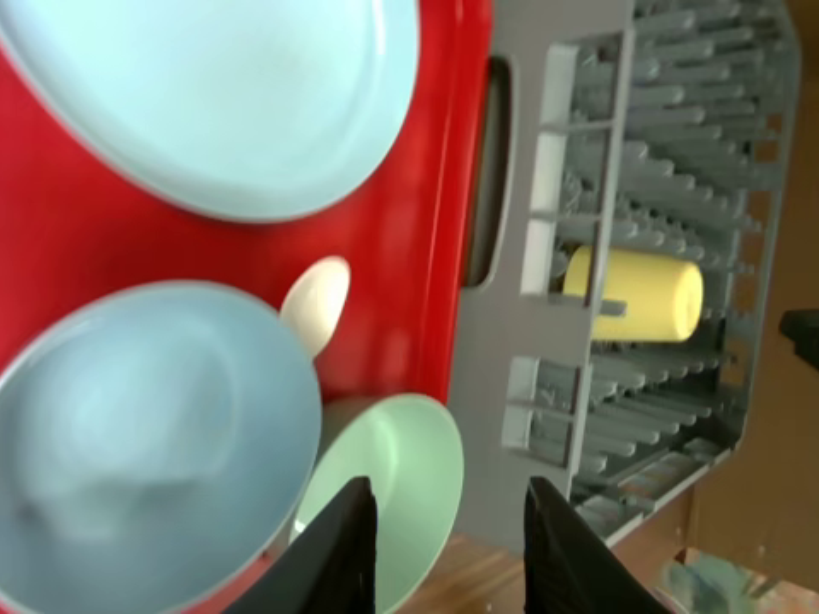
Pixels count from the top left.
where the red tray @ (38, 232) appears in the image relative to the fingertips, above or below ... above
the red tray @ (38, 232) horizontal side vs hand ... left
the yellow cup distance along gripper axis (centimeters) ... 28
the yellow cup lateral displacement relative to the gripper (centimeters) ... 14 right
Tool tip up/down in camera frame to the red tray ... up
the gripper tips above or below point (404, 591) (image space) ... above
